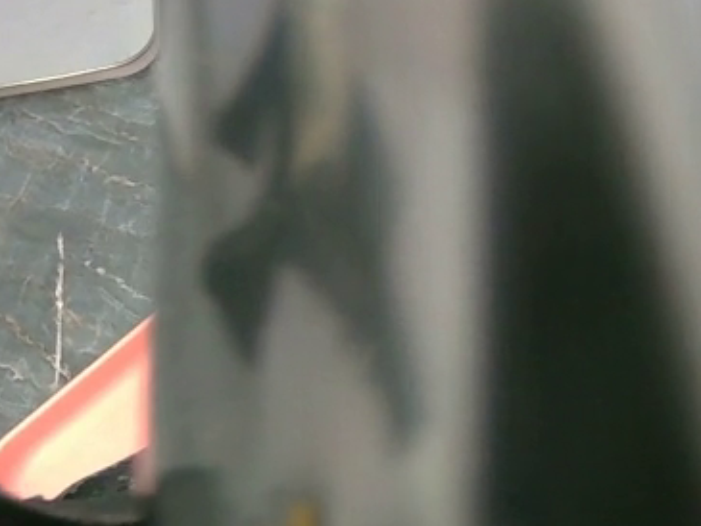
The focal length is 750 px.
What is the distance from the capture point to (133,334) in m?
0.29

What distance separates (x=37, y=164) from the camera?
1.133 ft

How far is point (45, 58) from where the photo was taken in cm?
36.9

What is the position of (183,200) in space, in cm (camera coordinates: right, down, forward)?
(-7.0, -2.7, 32.4)

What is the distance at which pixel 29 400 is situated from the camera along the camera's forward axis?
0.976 ft

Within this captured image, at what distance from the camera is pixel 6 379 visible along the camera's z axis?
30.2 centimetres

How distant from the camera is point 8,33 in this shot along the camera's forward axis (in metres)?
0.38

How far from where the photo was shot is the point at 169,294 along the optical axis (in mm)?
306

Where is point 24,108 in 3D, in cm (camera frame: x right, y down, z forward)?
(-15.1, -7.2, 36.0)

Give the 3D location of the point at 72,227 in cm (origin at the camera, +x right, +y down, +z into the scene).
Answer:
(-11.7, -1.5, 32.9)

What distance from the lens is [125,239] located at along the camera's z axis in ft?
1.07

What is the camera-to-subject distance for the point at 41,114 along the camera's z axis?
35.7 cm
